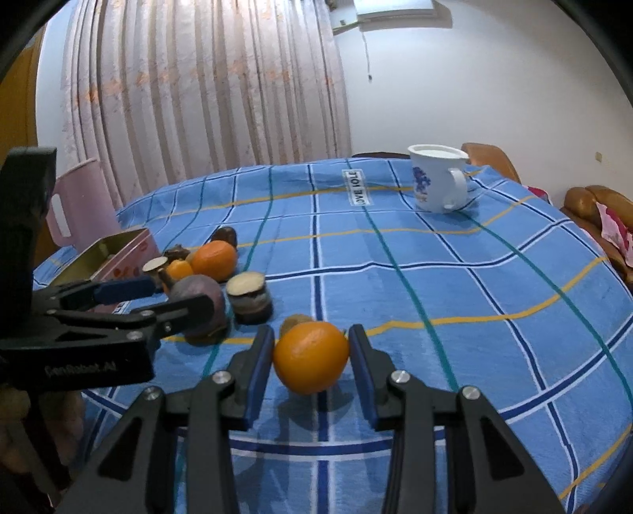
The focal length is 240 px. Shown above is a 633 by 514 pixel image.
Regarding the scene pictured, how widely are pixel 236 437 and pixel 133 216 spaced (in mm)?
612

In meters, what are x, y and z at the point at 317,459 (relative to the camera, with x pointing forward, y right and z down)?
(0.094, 0.004, 0.095)

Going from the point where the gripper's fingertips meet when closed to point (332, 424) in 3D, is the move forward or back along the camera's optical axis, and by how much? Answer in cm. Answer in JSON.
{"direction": "back", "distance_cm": 1.9}

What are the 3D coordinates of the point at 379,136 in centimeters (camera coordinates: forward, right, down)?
(221.1, 74.4, -142.1)

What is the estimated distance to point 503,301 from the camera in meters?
0.161

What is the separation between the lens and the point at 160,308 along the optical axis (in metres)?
0.106

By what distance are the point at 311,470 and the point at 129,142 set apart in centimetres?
132.3

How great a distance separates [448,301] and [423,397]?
131mm

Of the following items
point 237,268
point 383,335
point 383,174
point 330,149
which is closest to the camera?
point 383,335

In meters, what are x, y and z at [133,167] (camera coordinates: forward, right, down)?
(0.863, -0.846, -0.501)

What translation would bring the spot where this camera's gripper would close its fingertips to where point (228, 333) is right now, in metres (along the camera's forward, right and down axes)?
(0.047, -0.063, 0.012)

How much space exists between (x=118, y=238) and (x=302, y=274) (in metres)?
0.327

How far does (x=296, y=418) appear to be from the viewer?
0.115 metres

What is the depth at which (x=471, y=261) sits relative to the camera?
0.710 ft

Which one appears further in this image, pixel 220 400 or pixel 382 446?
pixel 382 446

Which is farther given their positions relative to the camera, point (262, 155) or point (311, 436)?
point (262, 155)

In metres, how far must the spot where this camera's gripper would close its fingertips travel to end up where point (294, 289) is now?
0.087

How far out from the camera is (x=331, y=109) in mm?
1986

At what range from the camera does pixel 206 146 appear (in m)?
1.182

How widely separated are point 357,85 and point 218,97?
1634 mm

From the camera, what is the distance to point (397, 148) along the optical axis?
219.1 centimetres

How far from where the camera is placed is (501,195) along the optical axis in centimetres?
27.4

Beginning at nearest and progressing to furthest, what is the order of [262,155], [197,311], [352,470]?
1. [352,470]
2. [197,311]
3. [262,155]

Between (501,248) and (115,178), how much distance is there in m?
1.368

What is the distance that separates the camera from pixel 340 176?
41.3 centimetres

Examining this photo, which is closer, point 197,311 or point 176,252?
point 197,311

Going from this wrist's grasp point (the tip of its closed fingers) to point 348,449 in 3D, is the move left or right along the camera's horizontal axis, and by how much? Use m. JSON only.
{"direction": "right", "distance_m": 0.019}
